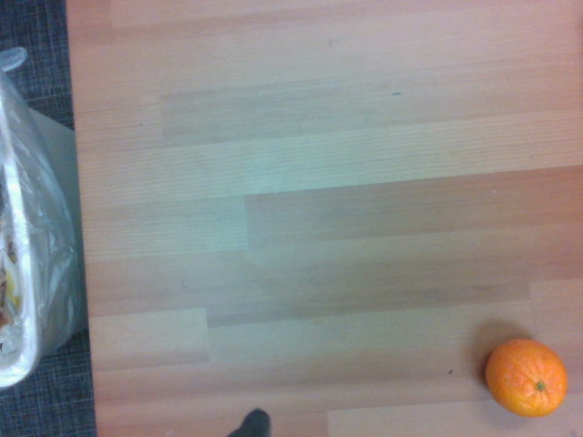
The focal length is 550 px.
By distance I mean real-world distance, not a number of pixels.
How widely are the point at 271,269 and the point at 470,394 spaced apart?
17.3 centimetres

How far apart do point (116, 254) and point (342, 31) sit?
241 mm

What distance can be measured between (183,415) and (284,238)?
152 mm

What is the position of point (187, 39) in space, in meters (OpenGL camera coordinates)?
(-0.080, 0.133, -0.424)

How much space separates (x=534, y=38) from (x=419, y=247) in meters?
0.180

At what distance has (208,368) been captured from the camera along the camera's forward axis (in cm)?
41.5

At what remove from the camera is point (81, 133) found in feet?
1.391

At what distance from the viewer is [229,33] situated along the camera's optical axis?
42.3 centimetres

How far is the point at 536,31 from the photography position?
420 millimetres

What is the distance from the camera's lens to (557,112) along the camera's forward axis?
41.8 centimetres

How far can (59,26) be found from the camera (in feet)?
3.445

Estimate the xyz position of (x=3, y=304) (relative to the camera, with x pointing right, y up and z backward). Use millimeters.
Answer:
(-288, -91, -555)

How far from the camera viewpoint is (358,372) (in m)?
0.413

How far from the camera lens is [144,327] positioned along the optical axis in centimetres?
41.7
